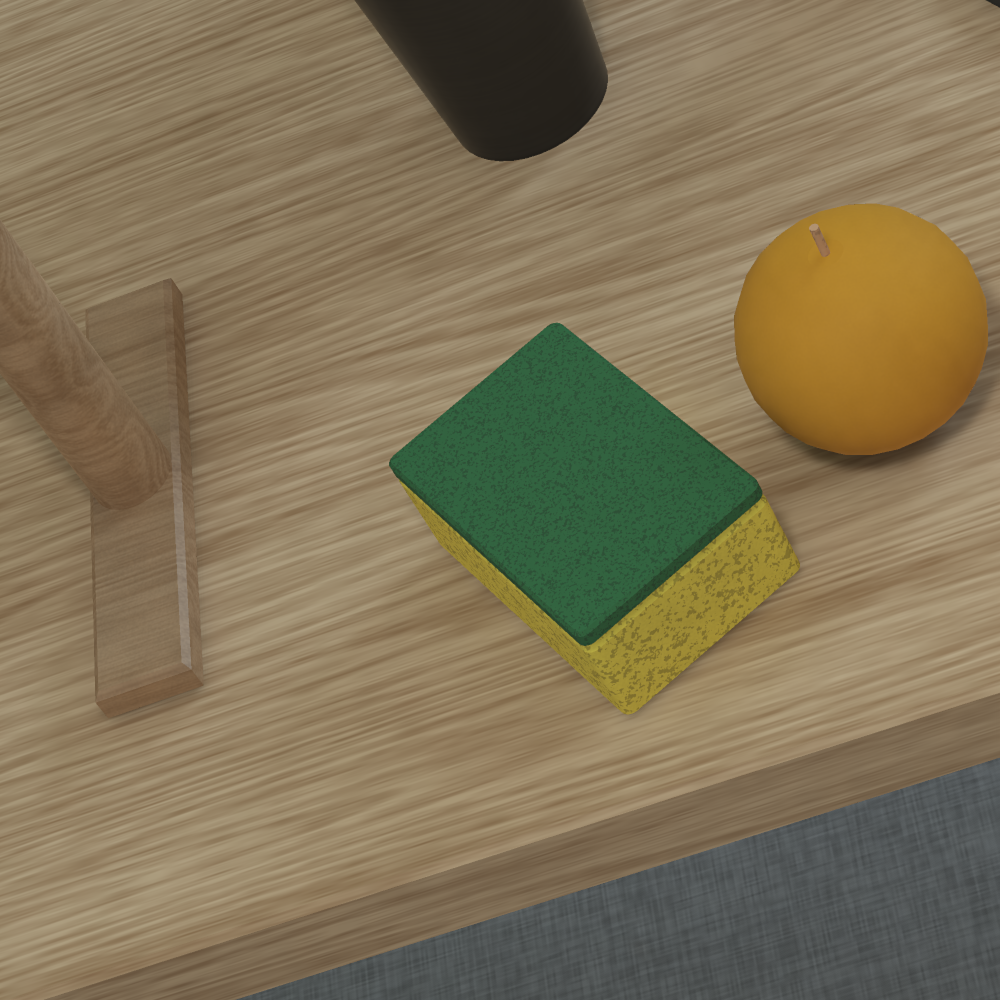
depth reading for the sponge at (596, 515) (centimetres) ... 86
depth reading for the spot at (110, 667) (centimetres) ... 93
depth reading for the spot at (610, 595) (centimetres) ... 84
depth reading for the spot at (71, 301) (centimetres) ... 105
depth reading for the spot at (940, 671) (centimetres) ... 83
